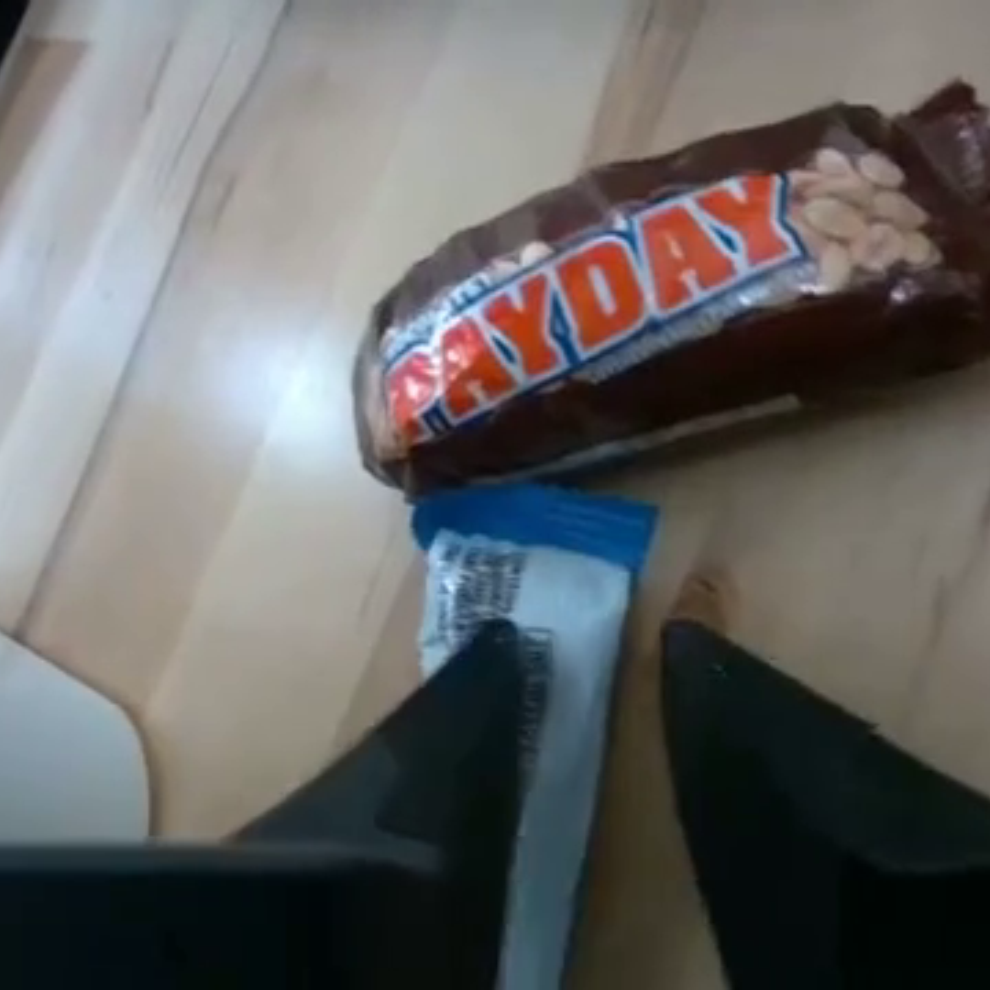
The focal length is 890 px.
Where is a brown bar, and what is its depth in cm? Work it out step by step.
Position in the image: (776, 270)
Edge pixels: (654, 161), (723, 424)
Apparent size = sqrt((723 - 654)^2 + (424 - 161)^2) = 272 px
Actual size ≈ 3.3 cm
Distance from the camera = focal length * actual size / apparent size = 890 * 3.3 / 272 = 10.8 cm
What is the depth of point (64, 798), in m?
0.142
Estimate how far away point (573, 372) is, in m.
0.106
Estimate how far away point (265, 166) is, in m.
0.190
